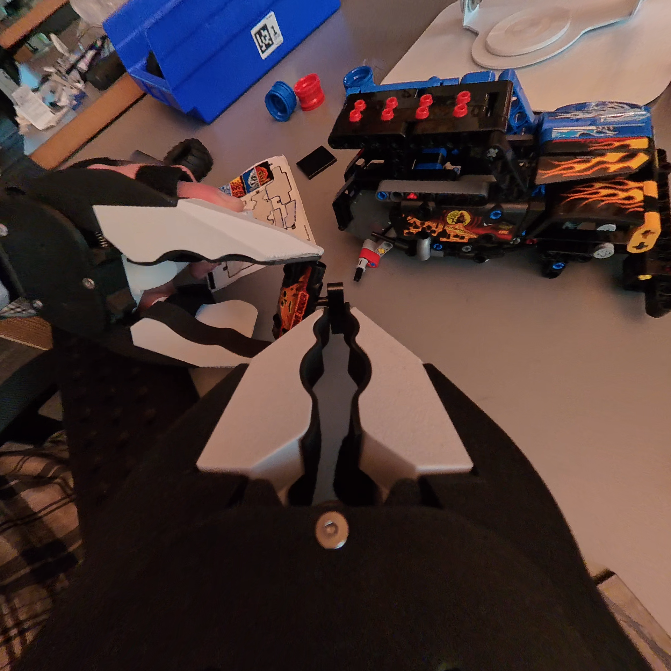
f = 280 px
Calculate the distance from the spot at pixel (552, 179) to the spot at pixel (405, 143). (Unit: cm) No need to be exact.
approx. 6 cm
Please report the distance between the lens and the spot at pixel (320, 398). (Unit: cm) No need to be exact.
approx. 18 cm
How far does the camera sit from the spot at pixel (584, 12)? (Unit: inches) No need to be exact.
approx. 9 in
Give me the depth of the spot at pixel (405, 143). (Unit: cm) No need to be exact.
approx. 13 cm
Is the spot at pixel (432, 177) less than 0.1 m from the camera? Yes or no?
no
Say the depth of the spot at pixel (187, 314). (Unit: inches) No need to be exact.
approx. 6 in
